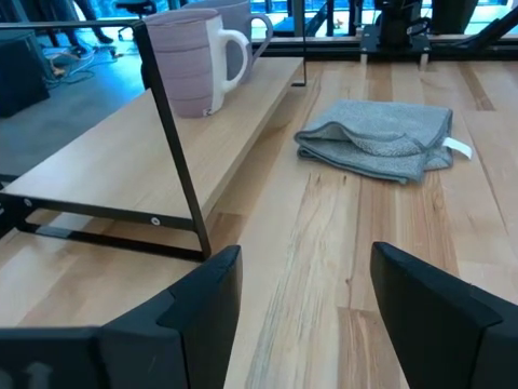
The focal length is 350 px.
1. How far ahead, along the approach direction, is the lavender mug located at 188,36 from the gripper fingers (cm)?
28 cm
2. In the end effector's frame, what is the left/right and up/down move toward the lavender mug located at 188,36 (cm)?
left 9 cm; up 9 cm
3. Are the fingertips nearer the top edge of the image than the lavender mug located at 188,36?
no
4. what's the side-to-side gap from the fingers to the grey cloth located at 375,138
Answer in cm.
right 10 cm
